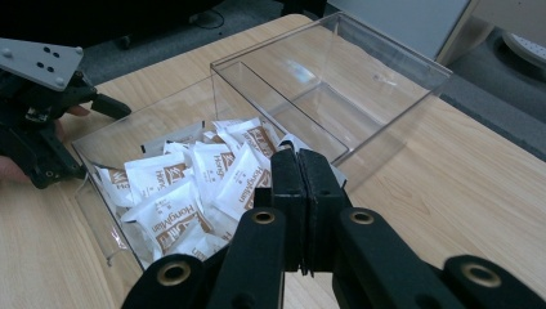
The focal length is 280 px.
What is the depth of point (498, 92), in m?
1.387
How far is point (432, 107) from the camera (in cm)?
41.0
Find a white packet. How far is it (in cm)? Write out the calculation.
Position in the image: (153, 171)
Opposite edges: (129, 183), (181, 170)
Size in pixels = sqrt((181 - 129)^2 + (183 - 170)^2) = 54 px
Actual size ≈ 4.3 cm
Distance from the camera = focal length * actual size / size in pixels = 280 * 4.3 / 54 = 22.3 cm
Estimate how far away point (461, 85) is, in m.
1.402
